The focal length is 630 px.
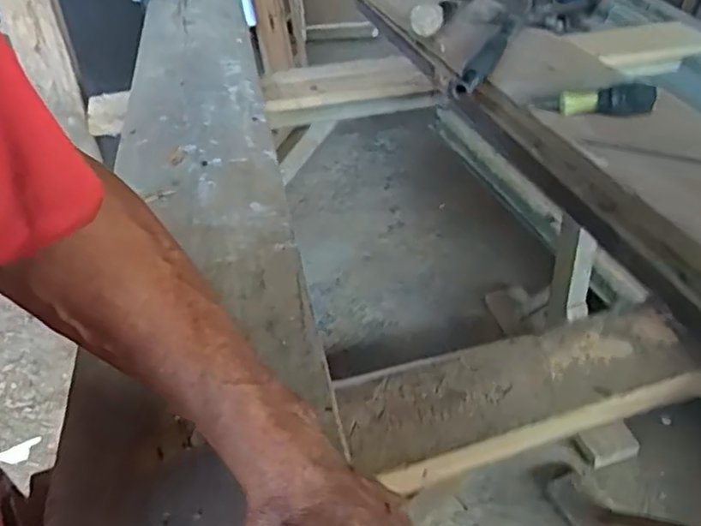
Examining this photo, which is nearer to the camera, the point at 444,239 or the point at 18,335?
the point at 18,335

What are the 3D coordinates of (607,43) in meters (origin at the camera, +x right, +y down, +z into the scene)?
(0.468, -0.400, 1.156)

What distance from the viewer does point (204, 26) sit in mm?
1176

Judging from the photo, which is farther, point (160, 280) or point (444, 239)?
point (444, 239)

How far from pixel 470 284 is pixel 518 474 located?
633mm

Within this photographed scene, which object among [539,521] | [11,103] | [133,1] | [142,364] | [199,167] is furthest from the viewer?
[133,1]

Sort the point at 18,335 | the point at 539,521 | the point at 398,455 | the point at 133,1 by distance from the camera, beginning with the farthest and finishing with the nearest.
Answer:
the point at 133,1, the point at 18,335, the point at 539,521, the point at 398,455

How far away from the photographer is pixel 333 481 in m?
0.326

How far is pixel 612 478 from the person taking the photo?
1397mm

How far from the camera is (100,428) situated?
1.389ft

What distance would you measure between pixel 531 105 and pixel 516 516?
0.931m

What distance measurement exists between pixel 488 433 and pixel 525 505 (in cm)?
100.8

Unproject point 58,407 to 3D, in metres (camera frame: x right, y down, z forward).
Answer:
(-0.698, 0.345, 1.517)

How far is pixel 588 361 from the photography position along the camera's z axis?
1.762 feet

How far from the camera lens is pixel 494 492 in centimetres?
139.6

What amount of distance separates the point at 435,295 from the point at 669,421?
2.306 feet

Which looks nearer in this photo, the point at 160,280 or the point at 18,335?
the point at 160,280

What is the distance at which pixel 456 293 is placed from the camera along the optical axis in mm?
1890

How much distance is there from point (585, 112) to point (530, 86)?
0.098 meters

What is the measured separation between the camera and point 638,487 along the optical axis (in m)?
1.355

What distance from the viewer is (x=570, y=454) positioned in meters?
1.455

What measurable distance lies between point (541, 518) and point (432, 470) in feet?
3.334

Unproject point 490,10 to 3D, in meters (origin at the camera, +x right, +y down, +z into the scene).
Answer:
(0.234, -0.422, 1.061)
